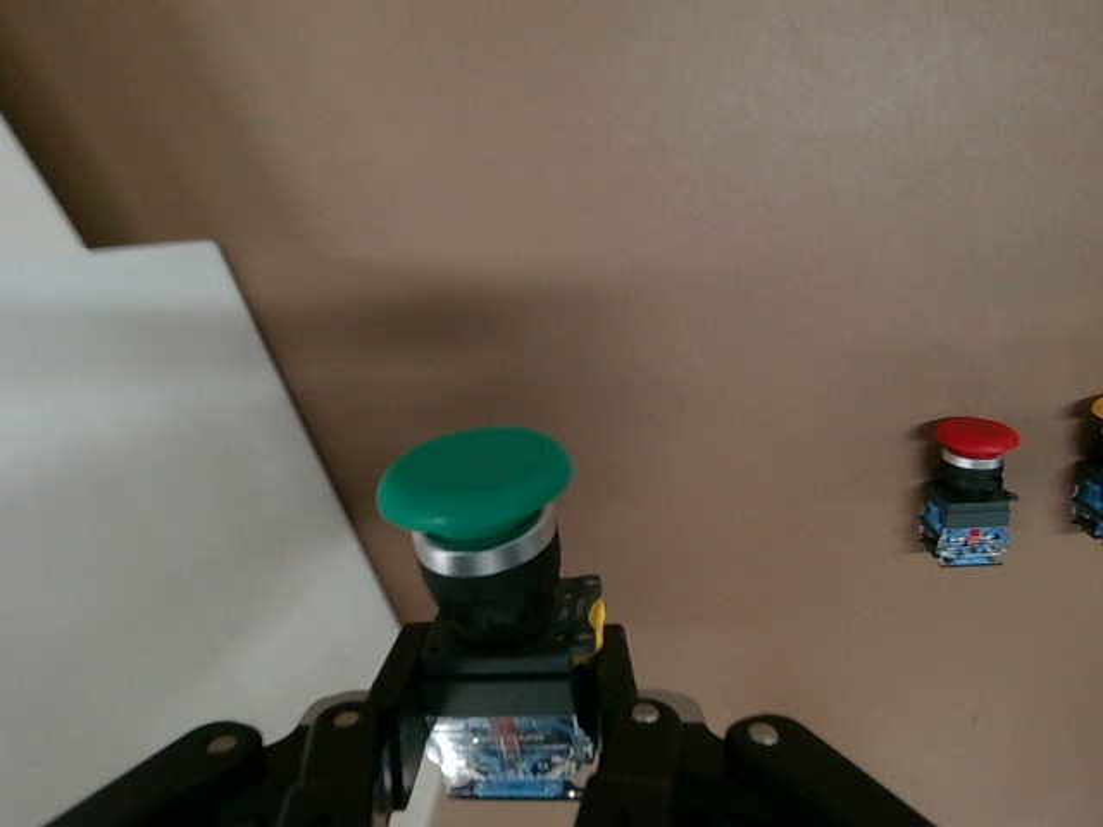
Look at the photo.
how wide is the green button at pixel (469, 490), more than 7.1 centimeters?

no

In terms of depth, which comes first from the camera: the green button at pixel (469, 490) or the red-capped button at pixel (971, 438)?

the green button

